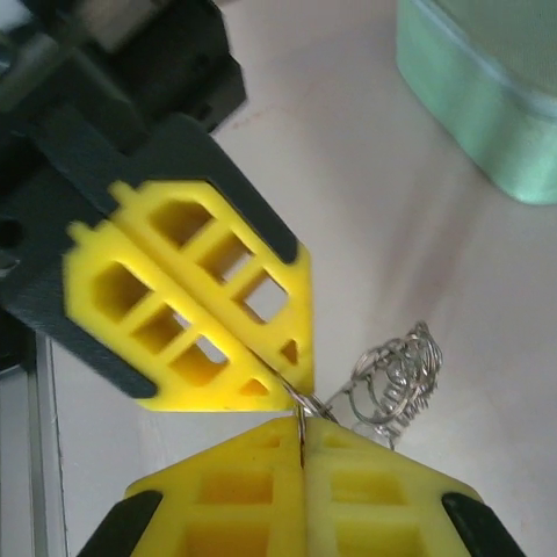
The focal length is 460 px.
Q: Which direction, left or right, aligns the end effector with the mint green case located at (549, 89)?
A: Right, I think.
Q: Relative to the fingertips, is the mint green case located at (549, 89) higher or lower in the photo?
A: The mint green case located at (549, 89) is higher in the photo.
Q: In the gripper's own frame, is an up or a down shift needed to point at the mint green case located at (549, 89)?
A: Shift up.
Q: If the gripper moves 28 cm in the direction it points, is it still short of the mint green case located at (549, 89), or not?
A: No
